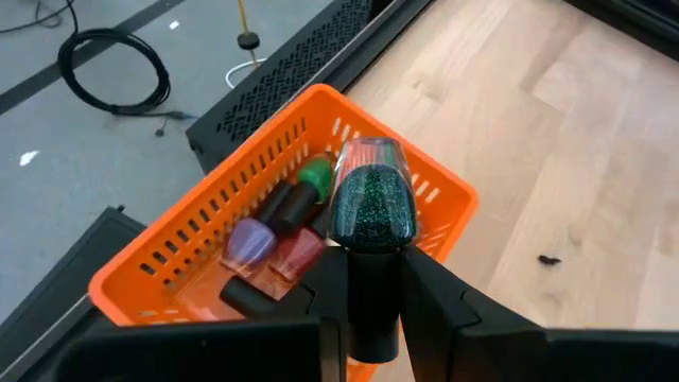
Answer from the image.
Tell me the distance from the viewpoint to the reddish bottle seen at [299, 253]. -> Approximately 185 mm
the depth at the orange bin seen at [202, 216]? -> Approximately 163 mm
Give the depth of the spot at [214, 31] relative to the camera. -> Approximately 1215 mm
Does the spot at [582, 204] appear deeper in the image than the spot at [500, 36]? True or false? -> False
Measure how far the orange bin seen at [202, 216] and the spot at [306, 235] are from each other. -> Approximately 54 mm
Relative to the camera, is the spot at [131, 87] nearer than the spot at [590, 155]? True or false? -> False
